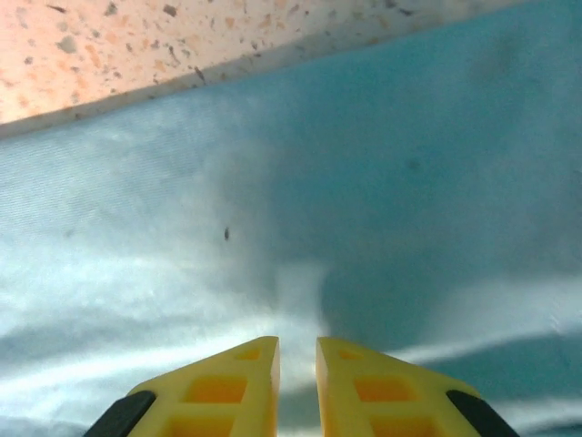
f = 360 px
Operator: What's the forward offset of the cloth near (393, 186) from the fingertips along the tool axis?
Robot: 0.3 inches
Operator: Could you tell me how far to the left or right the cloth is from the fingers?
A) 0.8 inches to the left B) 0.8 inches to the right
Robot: B
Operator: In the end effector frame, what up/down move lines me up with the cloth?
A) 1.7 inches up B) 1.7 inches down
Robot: A
